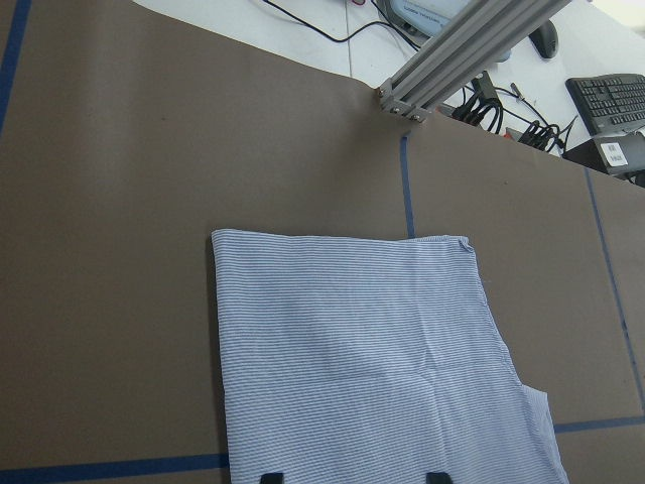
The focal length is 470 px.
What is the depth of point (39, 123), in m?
0.363
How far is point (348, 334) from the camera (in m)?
0.441
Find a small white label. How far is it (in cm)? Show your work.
Pixel: (615, 155)
Opposite edges: (608, 143), (619, 166)
Size in the image = √((619 − 608)² + (166 − 143)²) = 25 px
True size ≈ 5.1 cm
Distance = focal length × true size ÷ size in the image = 470 × 5.1 ÷ 25 = 95.9 cm
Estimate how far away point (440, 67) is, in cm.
50.0
